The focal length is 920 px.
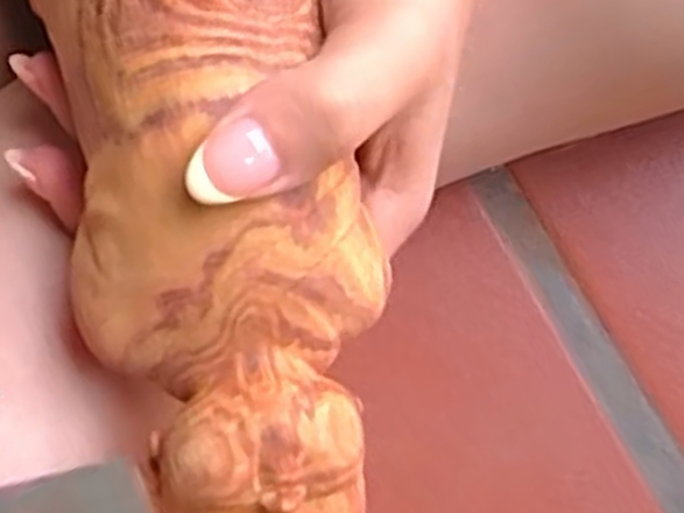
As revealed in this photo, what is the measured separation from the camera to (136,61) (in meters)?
0.185

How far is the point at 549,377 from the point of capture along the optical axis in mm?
387

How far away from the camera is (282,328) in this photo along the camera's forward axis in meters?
0.189

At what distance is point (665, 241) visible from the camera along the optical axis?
0.384m

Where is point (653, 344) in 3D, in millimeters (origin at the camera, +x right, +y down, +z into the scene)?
(131, 35, 381)

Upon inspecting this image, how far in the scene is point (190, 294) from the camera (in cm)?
18.3

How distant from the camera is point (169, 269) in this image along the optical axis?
7.10 inches

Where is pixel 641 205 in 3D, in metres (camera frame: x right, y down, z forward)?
(0.129, -0.023, 0.384)

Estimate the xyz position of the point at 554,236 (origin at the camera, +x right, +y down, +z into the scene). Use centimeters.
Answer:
(9.2, -1.0, 38.8)

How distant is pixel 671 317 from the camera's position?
15.02 inches

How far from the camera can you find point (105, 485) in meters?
0.176

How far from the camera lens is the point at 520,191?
38.8 centimetres
